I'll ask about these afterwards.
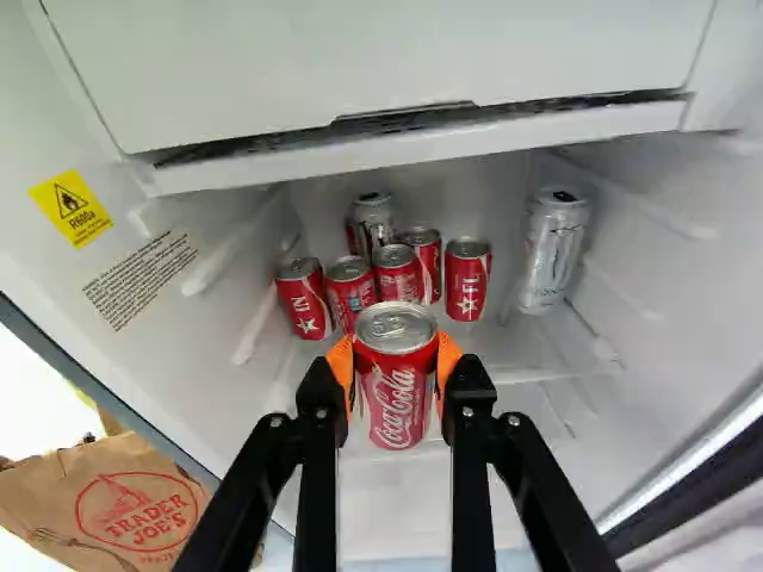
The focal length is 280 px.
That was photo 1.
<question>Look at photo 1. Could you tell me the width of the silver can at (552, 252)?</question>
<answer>Approx. 55 millimetres</answer>
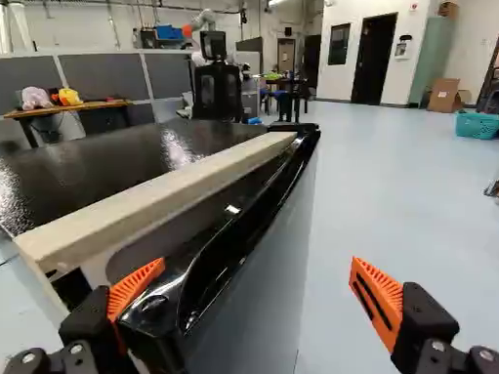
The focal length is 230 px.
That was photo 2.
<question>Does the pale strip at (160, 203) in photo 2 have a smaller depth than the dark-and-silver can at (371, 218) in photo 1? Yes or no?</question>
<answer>Yes</answer>
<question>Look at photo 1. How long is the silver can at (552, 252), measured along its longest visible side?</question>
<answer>Approx. 154 millimetres</answer>
